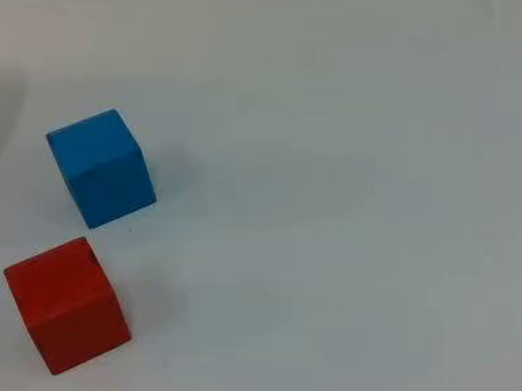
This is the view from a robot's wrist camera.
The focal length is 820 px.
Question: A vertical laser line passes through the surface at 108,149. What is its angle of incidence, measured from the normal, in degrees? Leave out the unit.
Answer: 2

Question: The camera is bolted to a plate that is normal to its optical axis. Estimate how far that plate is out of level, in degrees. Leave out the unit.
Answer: 46

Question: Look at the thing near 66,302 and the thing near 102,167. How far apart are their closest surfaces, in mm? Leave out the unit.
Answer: 55

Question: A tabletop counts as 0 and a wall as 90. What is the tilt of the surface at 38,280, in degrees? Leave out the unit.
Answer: 1

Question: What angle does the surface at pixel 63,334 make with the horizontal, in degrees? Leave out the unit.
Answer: 90

